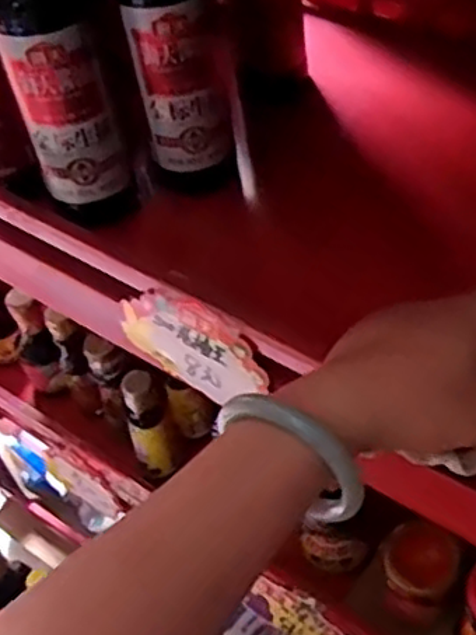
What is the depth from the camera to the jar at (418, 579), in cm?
70.5
